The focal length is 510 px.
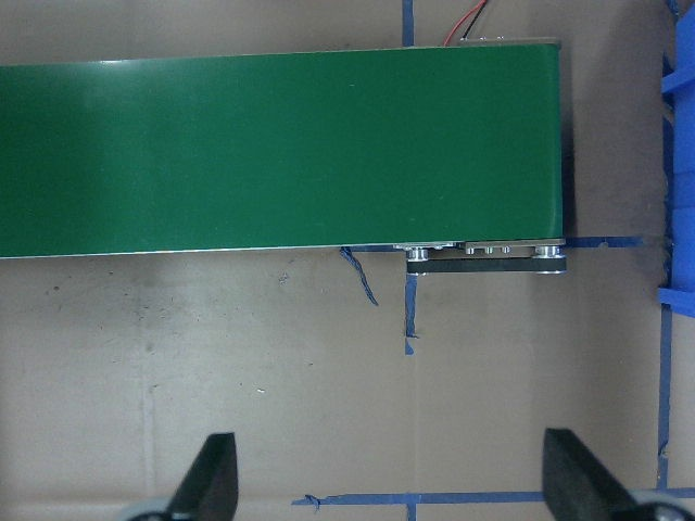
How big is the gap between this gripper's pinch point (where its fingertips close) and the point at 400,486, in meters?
0.356

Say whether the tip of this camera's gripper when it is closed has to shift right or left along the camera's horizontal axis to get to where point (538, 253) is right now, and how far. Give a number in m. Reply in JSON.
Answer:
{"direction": "right", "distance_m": 0.137}

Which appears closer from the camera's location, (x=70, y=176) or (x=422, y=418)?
(x=70, y=176)

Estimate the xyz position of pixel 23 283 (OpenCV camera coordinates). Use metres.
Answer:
(-0.305, 0.022, 0.470)

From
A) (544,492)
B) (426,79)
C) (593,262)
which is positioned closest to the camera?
(544,492)

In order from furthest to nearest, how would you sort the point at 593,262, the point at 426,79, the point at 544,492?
the point at 593,262, the point at 426,79, the point at 544,492

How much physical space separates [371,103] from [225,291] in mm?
215

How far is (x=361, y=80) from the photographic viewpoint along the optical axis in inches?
15.45

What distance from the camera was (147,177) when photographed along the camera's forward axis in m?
0.398

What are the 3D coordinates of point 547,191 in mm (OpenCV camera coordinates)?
(155, -54, 396)

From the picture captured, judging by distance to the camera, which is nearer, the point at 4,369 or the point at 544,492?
the point at 544,492

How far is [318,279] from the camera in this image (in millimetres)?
469

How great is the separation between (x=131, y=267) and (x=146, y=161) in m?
0.118

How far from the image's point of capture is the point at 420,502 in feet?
1.569

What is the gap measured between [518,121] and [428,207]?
98mm

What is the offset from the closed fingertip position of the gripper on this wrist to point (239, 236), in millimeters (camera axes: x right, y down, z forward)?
(-99, -77, 237)

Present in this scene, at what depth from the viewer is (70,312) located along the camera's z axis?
47.1 cm

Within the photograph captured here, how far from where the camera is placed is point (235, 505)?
14.6 centimetres

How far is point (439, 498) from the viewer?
47.8cm

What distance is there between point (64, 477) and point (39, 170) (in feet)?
0.951

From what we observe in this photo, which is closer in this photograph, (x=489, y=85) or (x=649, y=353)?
(x=489, y=85)

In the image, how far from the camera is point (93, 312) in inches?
18.53

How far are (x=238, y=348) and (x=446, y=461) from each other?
0.223 meters

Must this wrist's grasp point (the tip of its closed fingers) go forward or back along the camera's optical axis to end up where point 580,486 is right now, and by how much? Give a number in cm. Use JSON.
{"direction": "back", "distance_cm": 3.9}

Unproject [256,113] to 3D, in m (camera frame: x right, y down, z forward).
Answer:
(-0.073, -0.115, 0.396)

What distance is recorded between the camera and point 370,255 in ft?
1.535

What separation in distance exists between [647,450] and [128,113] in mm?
549
